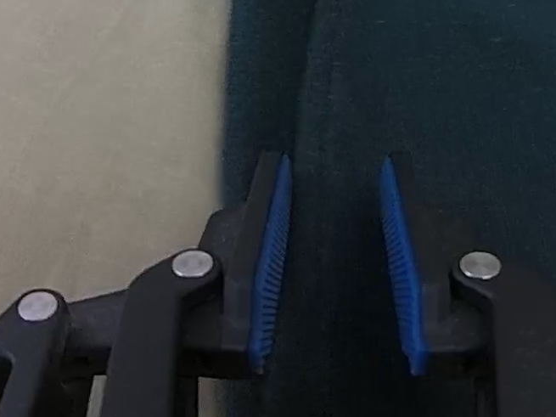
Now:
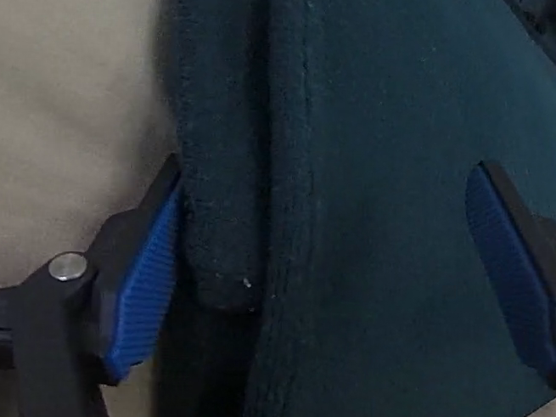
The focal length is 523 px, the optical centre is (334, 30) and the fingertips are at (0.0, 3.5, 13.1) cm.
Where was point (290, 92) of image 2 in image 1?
[303, 174]
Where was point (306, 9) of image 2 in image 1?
[326, 101]
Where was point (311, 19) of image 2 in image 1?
[332, 107]
